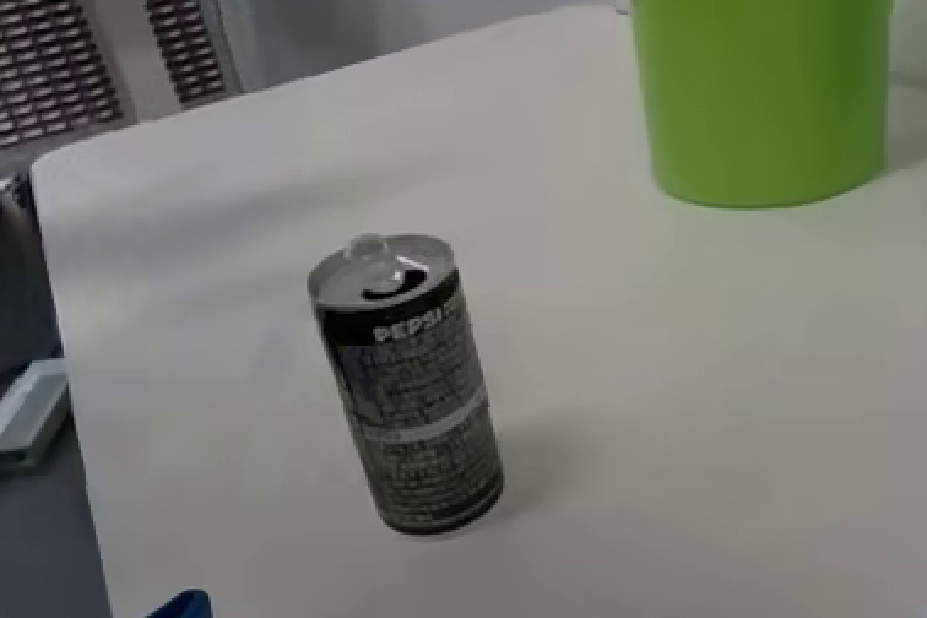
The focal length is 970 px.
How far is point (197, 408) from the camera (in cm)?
46.5
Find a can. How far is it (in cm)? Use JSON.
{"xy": [398, 337], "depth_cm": 31.8}
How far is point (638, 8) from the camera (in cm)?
56.0
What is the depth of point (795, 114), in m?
0.54
